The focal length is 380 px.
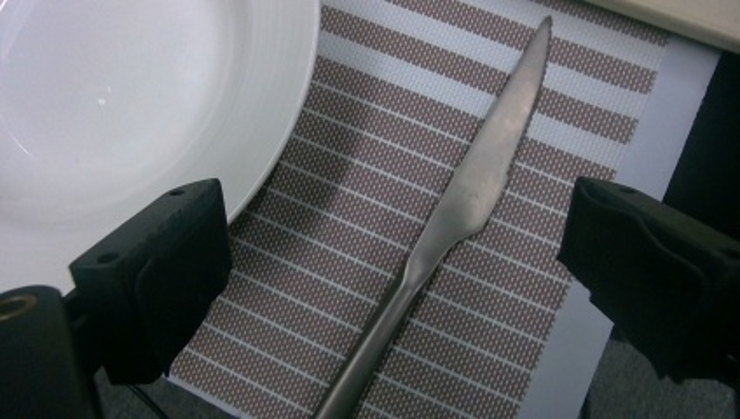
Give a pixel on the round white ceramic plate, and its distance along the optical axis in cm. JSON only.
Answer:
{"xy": [131, 96], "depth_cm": 17.2}

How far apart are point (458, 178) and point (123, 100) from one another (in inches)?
6.10

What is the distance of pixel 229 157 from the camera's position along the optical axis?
148 mm

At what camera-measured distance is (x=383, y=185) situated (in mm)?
163

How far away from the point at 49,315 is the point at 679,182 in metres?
0.203

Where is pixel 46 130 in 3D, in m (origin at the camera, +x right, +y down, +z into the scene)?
(-0.145, -0.036, 0.168)

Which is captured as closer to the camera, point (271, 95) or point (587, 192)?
point (587, 192)

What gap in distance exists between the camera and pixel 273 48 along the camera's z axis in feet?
0.483

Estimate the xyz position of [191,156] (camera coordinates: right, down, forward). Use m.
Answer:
(-0.076, -0.023, 0.159)

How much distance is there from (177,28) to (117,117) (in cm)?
4.9

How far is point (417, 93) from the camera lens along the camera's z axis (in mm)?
165

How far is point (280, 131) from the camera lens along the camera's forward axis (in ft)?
0.456

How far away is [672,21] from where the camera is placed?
153mm

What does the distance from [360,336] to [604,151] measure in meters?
0.128

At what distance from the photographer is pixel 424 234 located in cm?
15.7

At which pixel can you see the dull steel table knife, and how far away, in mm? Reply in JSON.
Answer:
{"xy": [463, 201], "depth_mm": 156}

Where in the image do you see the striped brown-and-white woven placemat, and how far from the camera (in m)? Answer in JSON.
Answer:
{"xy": [349, 262], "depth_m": 0.162}

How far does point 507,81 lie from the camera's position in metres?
0.162

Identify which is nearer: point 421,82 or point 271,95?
point 271,95
